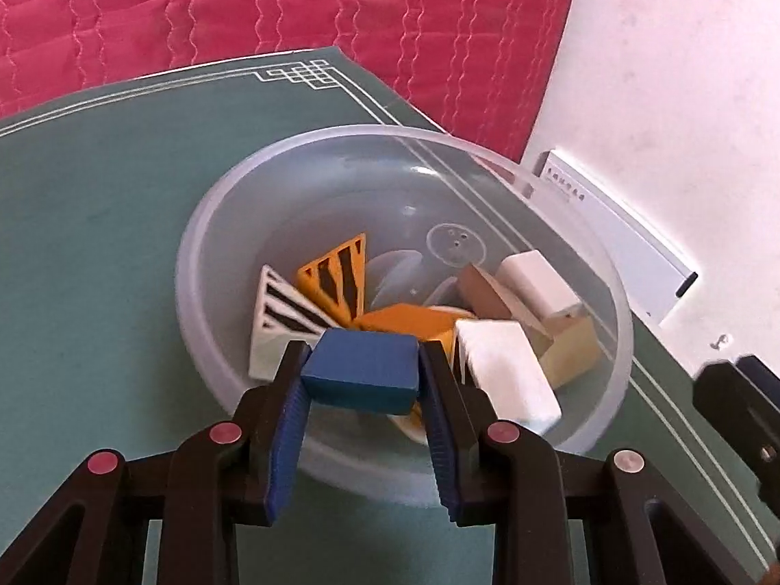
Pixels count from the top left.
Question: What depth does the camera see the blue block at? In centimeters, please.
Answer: 10.8

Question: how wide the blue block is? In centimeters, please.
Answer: 3.0

